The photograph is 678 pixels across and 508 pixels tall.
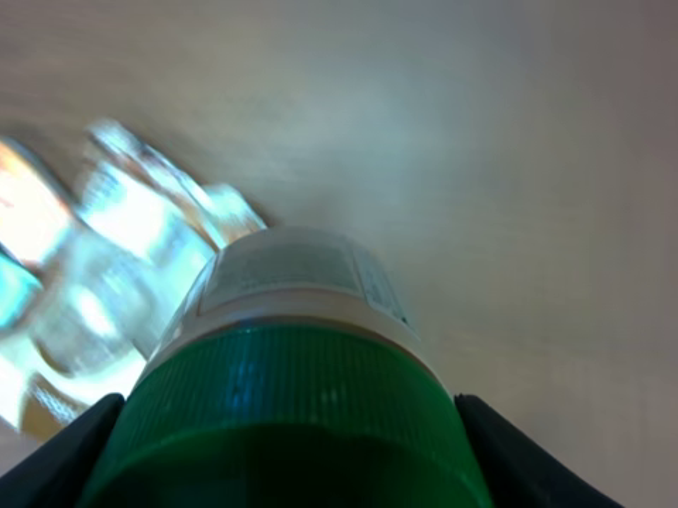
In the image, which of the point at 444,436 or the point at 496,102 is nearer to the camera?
the point at 444,436

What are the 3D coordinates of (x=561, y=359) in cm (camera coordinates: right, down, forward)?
(16.0, 7.6, 34.3)

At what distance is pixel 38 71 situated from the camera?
0.983 ft

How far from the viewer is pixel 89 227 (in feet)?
0.931

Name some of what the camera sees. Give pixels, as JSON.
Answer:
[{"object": "green-capped bottle", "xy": [295, 282]}]

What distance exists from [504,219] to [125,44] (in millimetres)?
290

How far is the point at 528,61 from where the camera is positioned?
0.319 m

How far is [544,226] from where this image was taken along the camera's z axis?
1.089 feet

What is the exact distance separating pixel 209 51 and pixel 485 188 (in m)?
0.212

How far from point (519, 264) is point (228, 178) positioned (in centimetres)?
21.4

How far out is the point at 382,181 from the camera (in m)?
0.322

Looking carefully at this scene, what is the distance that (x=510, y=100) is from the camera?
32.1cm

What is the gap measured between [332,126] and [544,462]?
0.275 m

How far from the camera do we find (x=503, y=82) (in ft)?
1.049

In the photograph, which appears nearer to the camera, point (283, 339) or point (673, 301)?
point (283, 339)

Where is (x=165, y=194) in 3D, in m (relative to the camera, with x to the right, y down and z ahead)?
(-0.111, -0.039, 0.286)

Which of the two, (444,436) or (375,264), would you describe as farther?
(375,264)

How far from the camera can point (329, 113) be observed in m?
0.315
